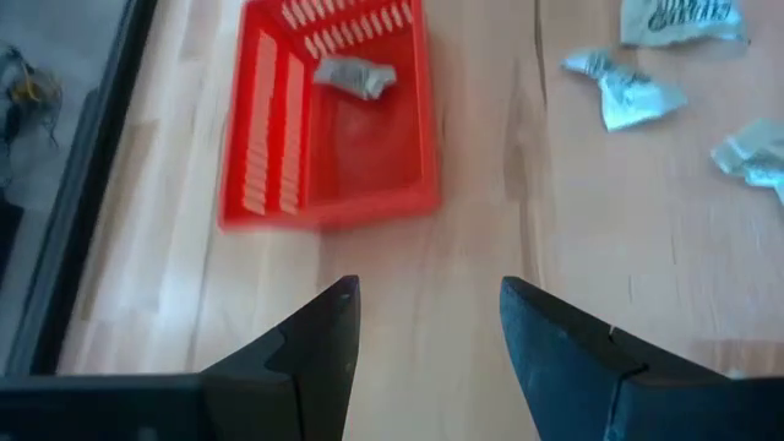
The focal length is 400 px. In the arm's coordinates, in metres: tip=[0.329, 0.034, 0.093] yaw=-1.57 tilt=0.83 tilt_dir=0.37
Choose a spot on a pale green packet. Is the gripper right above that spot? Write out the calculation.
Pale green packet: pixel (659, 22)
Spot straight below the gripper: (489, 334)
Gap right in the picture: about 0.099 m
Gap up in the picture: about 0.136 m
Picture right, in the arm's axes = (cos(yaw), sin(yaw)) = (cos(-1.57), sin(-1.57)) = (0.001, -1.000)
Picture up, in the arm's axes = (-sin(yaw), cos(yaw)) = (1.000, 0.001)
Move = gap right * picture right + gap up * picture up = 0.099 * (0.001, -1.000) + 0.136 * (1.000, 0.001) = (0.136, -0.099) m
Target = tip + move = (0.329, 0.034) + (0.136, -0.099) = (0.465, -0.065) m
Length of the move = sqrt(0.136^2 + (-0.099)^2) = 0.168 m
Lined up (within 0.02 m)? 0.168 >= 0.02, so no
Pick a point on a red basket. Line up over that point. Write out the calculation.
Red basket: pixel (331, 159)
Spot straight below the gripper: (489, 334)
Gap right in the picture: about -0.085 m
Gap up in the picture: about 0.110 m
Picture right, in the arm's axes = (cos(yaw), sin(yaw)) = (cos(-1.57), sin(-1.57)) = (0.001, -1.000)
Picture up, in the arm's axes = (-sin(yaw), cos(yaw)) = (1.000, 0.001)
Move = gap right * picture right + gap up * picture up = -0.085 * (0.001, -1.000) + 0.110 * (1.000, 0.001) = (0.110, 0.085) m
Target = tip + move = (0.329, 0.034) + (0.110, 0.085) = (0.439, 0.119) m
Length of the move = sqrt(0.110^2 + 0.085^2) = 0.139 m
Already lined up (within 0.02 m)? 0.139 >= 0.02, so no
